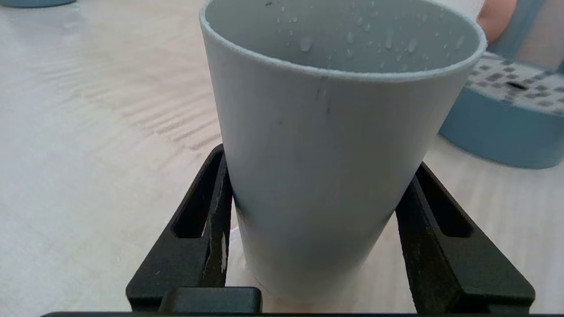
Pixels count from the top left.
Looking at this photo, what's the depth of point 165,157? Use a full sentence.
The distance from the camera to point 165,157 is 25.2 cm.
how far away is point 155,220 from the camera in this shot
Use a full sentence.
The distance between the lens and point 155,220 is 19.7 cm.
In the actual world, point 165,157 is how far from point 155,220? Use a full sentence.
Measured point to point, point 165,157 and point 155,220 are 7.1 cm apart.
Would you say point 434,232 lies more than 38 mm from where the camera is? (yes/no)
yes
